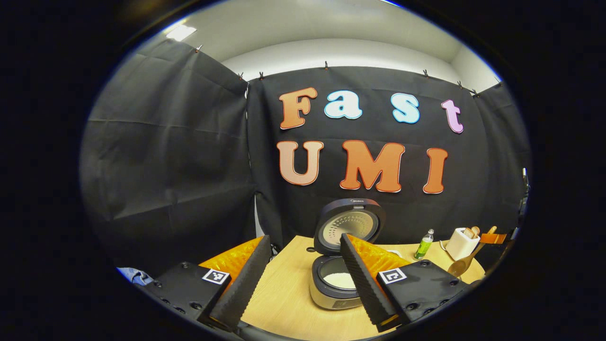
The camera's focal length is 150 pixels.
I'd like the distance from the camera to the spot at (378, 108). 75.6 cm
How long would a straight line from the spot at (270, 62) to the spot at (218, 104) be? 71.0 cm
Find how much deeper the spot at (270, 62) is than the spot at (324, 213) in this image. 58.3 cm
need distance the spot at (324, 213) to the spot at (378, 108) 77.6 cm
